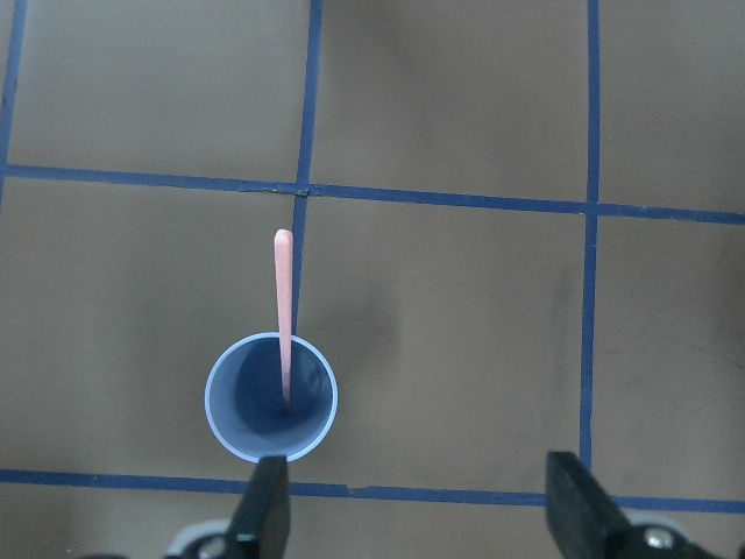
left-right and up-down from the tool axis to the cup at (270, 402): 0.095 metres to the left, 0.062 metres down.
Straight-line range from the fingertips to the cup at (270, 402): 0.283 metres.
